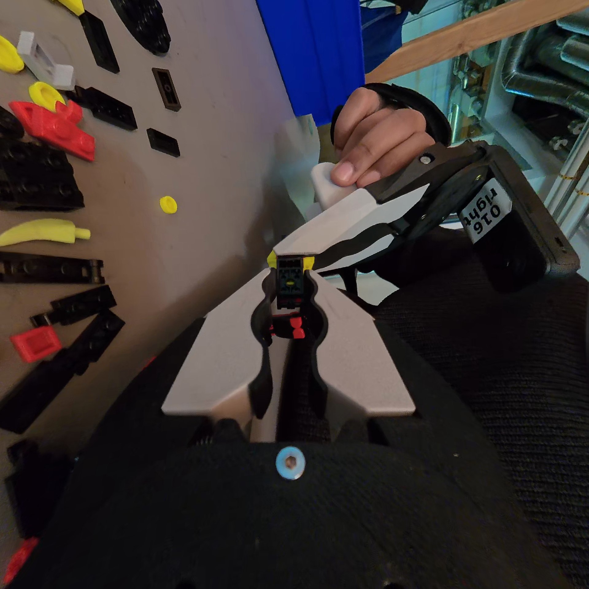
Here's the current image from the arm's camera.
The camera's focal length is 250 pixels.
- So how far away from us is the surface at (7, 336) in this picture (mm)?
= 64
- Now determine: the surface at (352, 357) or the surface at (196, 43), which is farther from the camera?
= surface at (196, 43)
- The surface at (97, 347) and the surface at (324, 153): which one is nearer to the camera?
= surface at (97, 347)
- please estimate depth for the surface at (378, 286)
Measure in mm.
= 2285
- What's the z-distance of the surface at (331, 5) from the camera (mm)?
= 255
